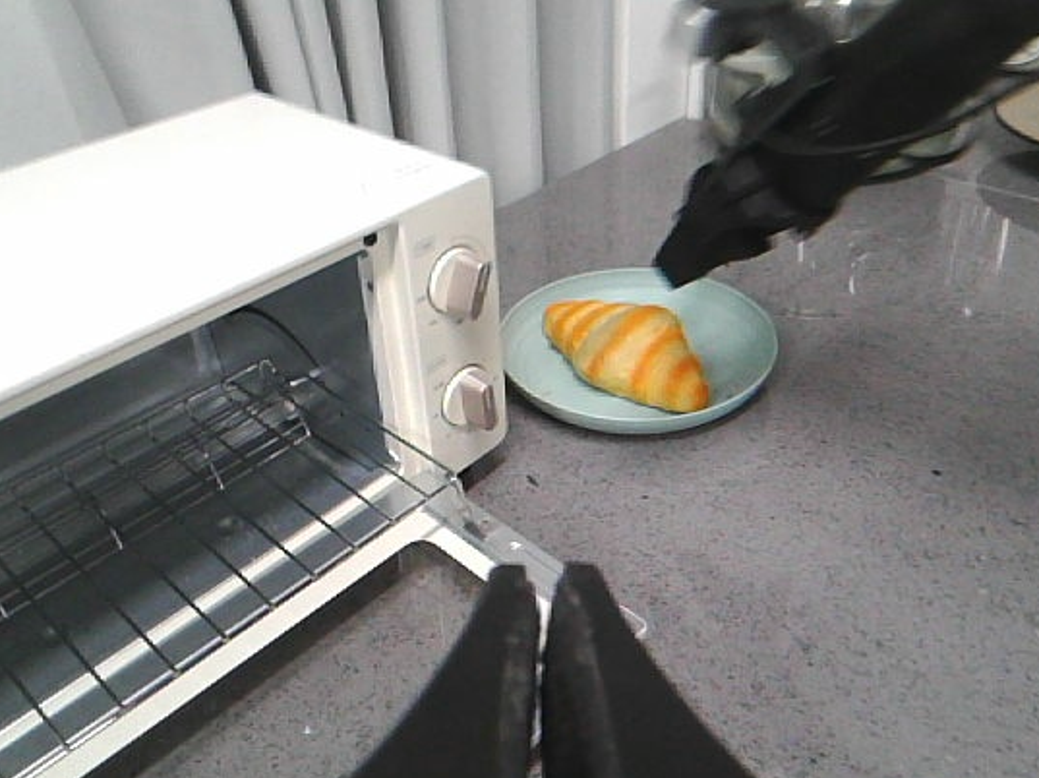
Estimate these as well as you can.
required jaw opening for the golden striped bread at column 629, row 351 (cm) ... 6.7
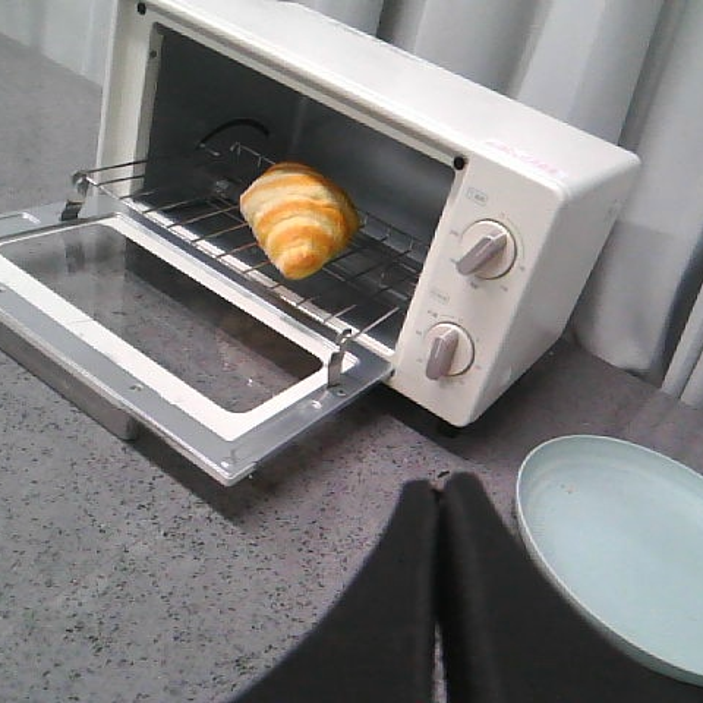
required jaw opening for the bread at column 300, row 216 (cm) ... 7.1
